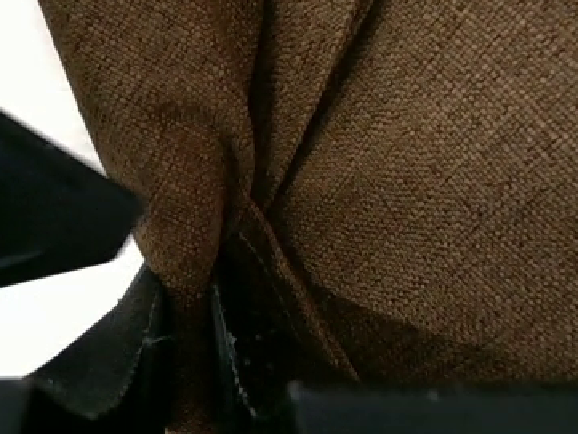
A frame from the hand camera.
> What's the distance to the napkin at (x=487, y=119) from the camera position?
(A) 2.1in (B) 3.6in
(B)
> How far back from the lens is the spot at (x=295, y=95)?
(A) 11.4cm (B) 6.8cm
(A)
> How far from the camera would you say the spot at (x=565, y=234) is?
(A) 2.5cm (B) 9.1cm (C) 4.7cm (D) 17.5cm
(B)
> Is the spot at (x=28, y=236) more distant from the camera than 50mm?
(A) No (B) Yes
(B)
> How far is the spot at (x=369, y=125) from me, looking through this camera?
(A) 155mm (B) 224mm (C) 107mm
(C)
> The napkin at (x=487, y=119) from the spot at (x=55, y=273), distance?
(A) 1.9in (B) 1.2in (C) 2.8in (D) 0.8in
(C)
